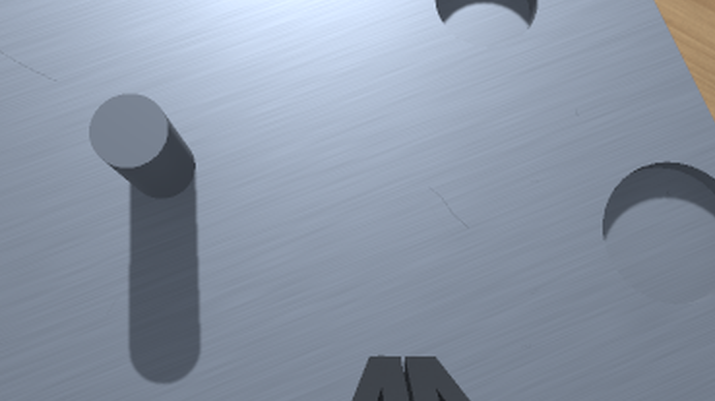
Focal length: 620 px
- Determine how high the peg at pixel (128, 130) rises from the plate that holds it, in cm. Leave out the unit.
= 2.4
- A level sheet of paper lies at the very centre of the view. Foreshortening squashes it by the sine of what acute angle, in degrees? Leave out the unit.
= 76
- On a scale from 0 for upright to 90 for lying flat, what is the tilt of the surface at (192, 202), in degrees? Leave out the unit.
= 90
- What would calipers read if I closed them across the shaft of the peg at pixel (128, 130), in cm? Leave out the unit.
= 1.5
